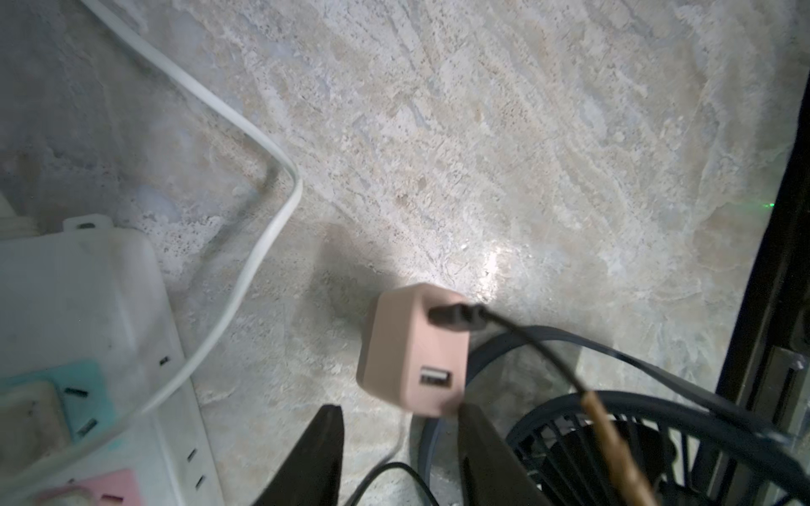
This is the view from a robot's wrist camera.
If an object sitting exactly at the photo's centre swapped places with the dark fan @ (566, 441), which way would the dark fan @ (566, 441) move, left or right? left
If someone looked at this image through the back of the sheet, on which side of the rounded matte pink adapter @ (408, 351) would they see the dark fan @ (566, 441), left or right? left
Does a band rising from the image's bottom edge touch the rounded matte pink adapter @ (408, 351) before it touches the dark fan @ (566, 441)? no
